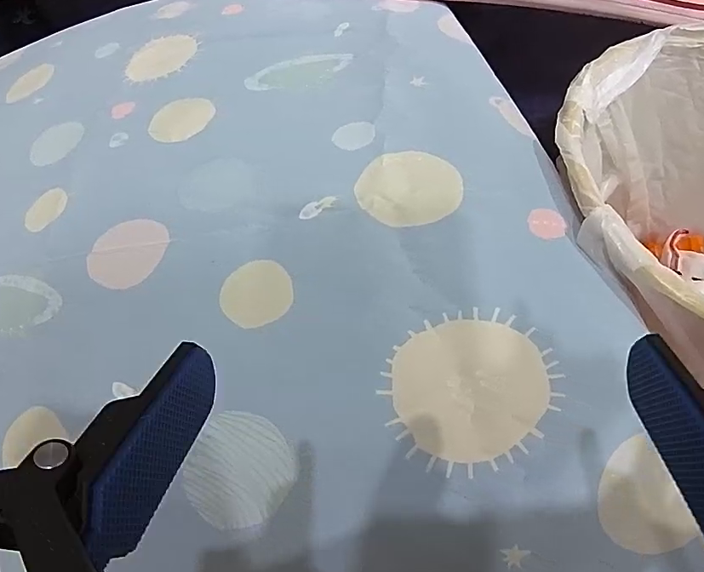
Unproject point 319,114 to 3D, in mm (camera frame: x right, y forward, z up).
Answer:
(-20, 299, 101)

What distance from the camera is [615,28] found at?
1.143 feet

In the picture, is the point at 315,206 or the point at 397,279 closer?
the point at 397,279

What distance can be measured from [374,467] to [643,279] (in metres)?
0.132

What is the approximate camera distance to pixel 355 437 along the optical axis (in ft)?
0.641

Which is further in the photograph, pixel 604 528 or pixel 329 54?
pixel 329 54

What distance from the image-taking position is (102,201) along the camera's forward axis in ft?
0.926

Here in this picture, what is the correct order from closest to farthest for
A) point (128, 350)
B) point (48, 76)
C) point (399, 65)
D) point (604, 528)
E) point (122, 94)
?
point (604, 528) < point (128, 350) < point (399, 65) < point (122, 94) < point (48, 76)

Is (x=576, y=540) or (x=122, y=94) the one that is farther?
(x=122, y=94)

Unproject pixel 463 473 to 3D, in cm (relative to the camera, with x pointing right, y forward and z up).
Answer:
(3.9, 18.1, -7.0)

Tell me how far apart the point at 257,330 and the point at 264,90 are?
173 mm

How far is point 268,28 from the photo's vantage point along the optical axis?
365 mm

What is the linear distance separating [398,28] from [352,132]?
118 millimetres

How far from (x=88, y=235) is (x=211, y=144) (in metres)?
0.092

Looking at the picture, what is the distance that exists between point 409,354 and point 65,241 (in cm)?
20.3

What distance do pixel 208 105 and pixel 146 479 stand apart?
28.2 cm

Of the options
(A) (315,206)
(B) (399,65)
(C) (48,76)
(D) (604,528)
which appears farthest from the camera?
(C) (48,76)

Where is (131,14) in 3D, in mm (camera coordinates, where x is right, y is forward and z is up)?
(-220, 420, 246)

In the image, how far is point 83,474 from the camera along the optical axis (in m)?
0.074

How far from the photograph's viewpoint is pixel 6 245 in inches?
10.81

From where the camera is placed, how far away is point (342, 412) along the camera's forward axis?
0.201 meters

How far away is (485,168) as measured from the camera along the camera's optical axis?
0.844 feet

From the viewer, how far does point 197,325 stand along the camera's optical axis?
0.756 feet
